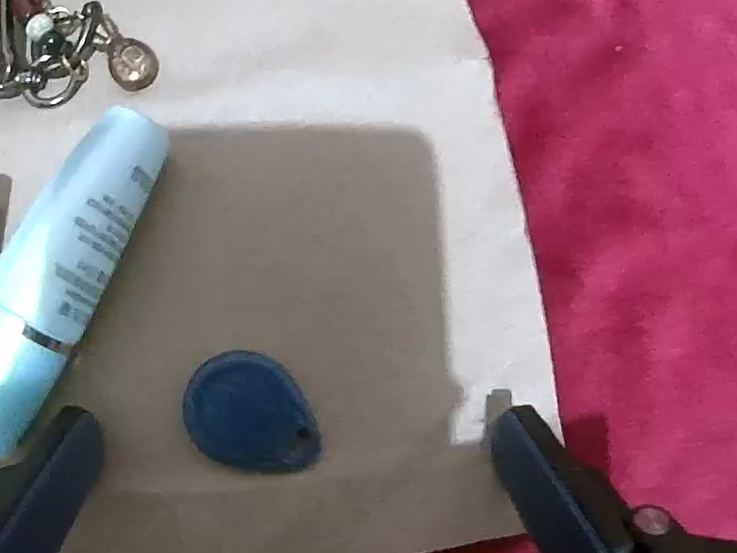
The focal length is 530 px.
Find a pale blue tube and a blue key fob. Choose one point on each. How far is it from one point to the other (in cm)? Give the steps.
Pale blue tube: pixel (59, 292), depth ~ 10.2 cm
Blue key fob: pixel (251, 411), depth ~ 11.4 cm
Offset across the image ~ 4.8 cm
Depth offset = 11.4 - 10.2 = 1.2 cm
Distance = sqrt(offset across the image**2 + depth offset**2) = sqrt(4.8**2 + 1.2**2) = 4.9 cm
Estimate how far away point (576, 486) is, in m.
0.07
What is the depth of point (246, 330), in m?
0.12
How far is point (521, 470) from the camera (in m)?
0.09
